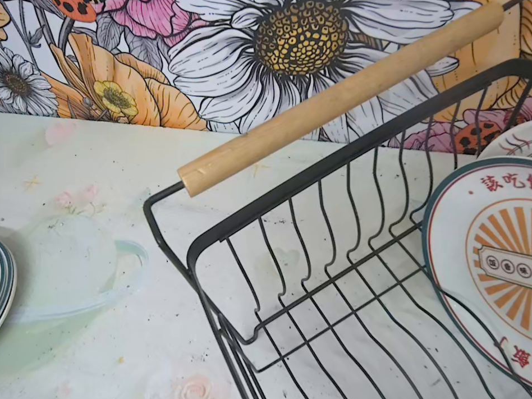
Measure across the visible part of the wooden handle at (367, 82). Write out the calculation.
Physical size ≈ 24.6 cm
Edges: (184, 183), (502, 9)
Size in the image = √((502 - 184)² + (183 - 9)²) = 362 px
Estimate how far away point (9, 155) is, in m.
0.583
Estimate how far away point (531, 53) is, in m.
0.356
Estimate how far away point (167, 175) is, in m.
0.508
